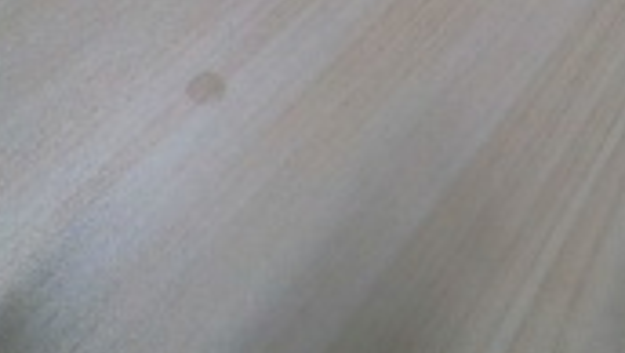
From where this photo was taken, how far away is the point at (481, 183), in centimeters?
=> 14.0cm
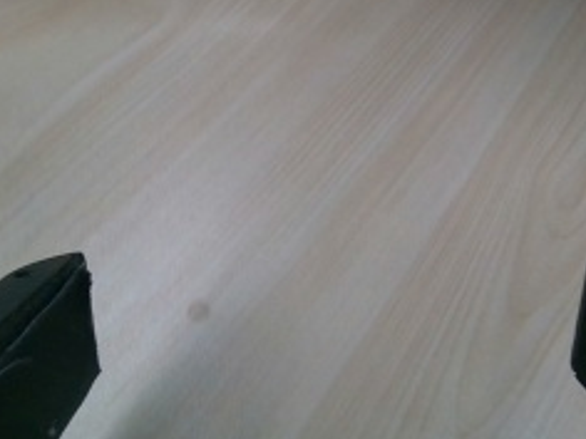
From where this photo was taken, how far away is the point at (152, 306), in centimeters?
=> 14.8cm
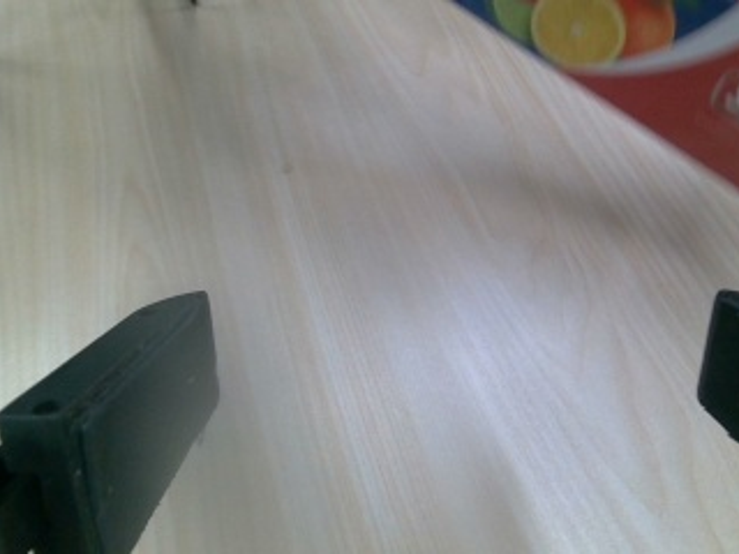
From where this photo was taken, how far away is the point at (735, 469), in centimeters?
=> 17.7cm
